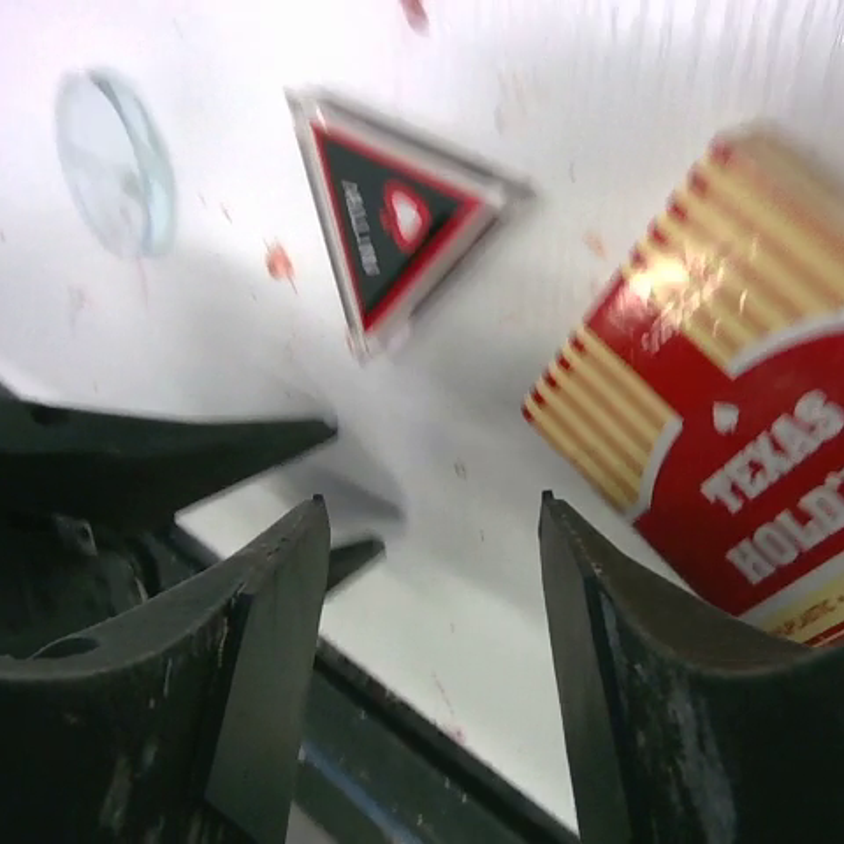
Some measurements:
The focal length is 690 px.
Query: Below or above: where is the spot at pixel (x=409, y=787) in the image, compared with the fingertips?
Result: Below
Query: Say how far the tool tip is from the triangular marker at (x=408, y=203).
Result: Approx. 73 millimeters
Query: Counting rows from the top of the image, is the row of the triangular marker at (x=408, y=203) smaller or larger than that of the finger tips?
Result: Smaller
